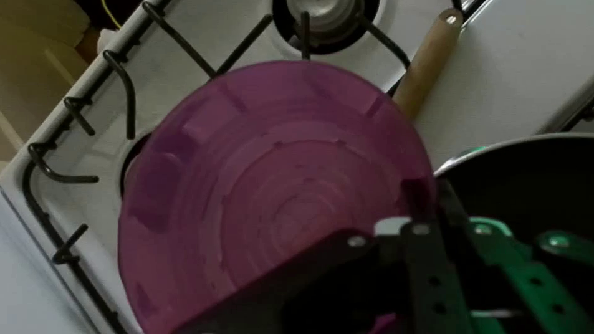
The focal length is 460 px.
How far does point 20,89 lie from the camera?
1.29 m

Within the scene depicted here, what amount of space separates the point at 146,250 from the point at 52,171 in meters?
0.31

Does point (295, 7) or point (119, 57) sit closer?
point (295, 7)

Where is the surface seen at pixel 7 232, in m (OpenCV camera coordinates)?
(-0.281, 0.064, 0.478)

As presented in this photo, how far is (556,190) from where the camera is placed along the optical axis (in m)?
0.25

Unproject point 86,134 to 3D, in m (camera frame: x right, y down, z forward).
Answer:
(-0.208, -0.033, 0.477)

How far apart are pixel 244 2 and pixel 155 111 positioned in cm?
13.6

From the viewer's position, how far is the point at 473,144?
1.072ft

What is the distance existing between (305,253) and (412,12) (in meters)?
0.31

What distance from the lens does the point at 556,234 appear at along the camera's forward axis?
119 mm

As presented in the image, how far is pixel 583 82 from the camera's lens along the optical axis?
302 millimetres

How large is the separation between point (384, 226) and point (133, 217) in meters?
0.10

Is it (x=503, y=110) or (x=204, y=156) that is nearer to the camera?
(x=204, y=156)

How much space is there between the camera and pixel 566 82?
30.6cm

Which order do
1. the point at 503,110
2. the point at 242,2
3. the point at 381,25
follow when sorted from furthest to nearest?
1. the point at 242,2
2. the point at 381,25
3. the point at 503,110

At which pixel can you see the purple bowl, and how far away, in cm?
[286,184], 19.3 cm

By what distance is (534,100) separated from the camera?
0.31m

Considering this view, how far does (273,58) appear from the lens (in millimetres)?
422
